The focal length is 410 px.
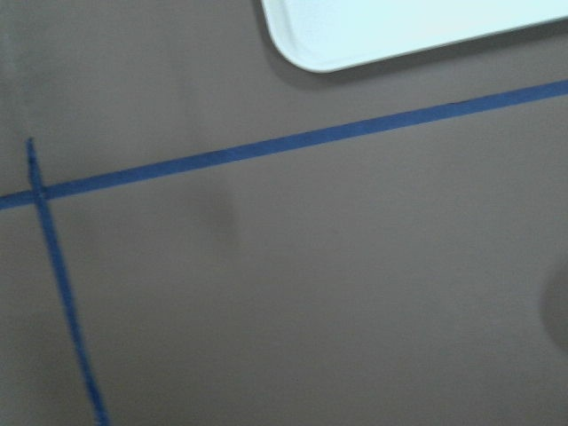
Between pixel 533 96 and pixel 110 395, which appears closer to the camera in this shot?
pixel 533 96

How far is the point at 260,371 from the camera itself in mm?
298

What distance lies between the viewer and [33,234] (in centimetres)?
29.6

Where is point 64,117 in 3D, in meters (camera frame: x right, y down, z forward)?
(-0.155, -0.069, 0.289)

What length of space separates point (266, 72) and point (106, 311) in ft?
0.671

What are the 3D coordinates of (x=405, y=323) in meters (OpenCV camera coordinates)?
(0.086, 0.077, 0.293)

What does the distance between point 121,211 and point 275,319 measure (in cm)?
13.4

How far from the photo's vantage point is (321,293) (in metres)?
0.293

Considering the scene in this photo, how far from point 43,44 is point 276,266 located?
0.739ft

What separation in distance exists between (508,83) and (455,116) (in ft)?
0.136

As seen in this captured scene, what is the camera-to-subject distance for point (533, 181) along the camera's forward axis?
285 mm

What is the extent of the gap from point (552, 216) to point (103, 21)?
0.339 metres

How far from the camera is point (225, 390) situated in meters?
0.300

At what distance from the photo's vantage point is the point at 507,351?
0.960ft

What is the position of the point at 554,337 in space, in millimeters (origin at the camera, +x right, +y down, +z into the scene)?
(191, 87, 291)

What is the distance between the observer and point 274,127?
11.28 inches

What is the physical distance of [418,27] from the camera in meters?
0.277

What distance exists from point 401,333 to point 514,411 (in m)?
0.100

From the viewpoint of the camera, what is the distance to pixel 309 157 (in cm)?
28.7
